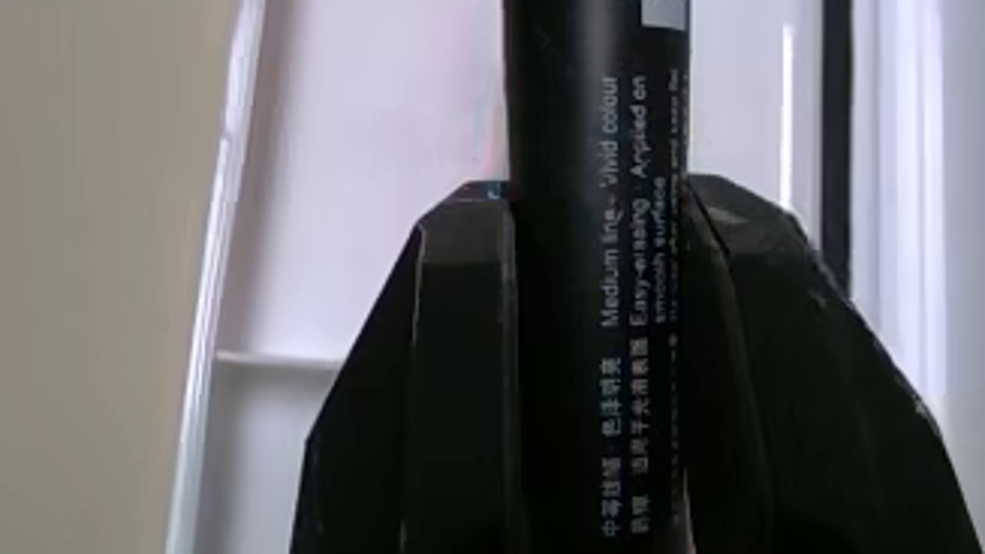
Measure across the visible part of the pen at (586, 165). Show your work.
True size ≈ 1.6 cm
Edges: (510, 167), (684, 164)
Size in the image = √((684 − 510)² + (167 − 164)²) = 174 px
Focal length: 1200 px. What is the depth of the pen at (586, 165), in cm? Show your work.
Distance from the camera = focal length × true size ÷ size in the image = 1200 × 1.6 ÷ 174 = 11.0 cm
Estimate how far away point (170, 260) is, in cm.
15.9
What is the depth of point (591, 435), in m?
0.108
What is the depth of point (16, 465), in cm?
15.0
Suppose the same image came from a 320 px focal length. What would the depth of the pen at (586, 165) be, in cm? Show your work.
Distance from the camera = focal length × true size ÷ size in the image = 320 × 1.6 ÷ 174 = 2.9 cm
